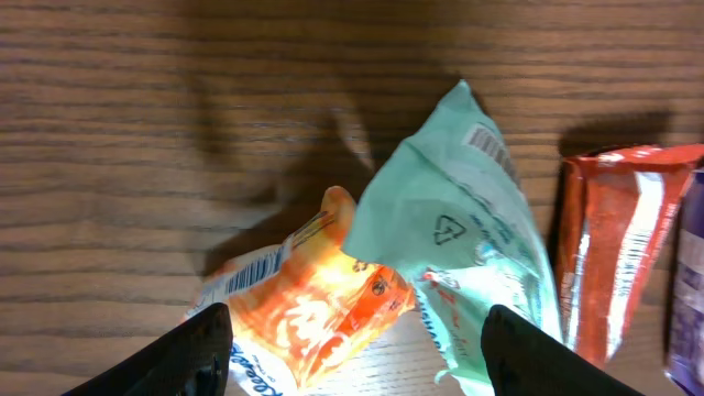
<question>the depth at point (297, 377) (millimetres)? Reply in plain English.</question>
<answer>116 mm, roughly.</answer>
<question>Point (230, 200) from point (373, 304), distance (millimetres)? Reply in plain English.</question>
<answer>About 65 mm.</answer>
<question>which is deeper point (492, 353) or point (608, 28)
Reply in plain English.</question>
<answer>Point (608, 28) sits farther back.</answer>
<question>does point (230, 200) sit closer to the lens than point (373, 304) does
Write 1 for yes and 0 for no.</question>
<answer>0</answer>
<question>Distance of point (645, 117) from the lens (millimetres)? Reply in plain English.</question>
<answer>Estimated at 151 mm.</answer>
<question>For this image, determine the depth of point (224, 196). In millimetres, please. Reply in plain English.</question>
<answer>It's 133 mm away.</answer>
